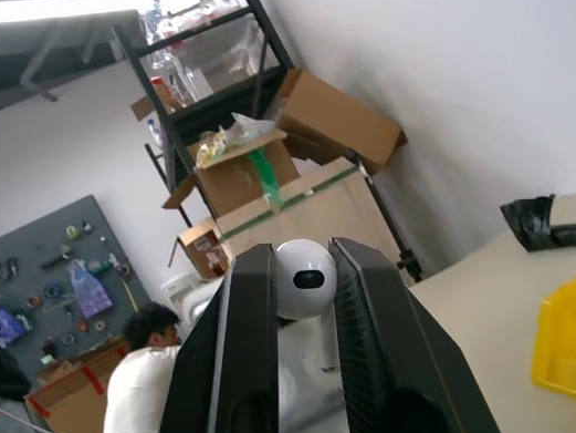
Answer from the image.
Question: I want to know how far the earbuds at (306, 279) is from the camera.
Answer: 9.4 centimetres

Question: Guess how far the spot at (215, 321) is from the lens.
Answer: 7.0 centimetres

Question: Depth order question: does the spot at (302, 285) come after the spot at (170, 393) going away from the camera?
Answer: yes

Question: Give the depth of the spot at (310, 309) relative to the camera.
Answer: 9.4 centimetres

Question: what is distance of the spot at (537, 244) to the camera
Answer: 69.4 centimetres

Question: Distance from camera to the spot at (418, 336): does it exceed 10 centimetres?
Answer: no

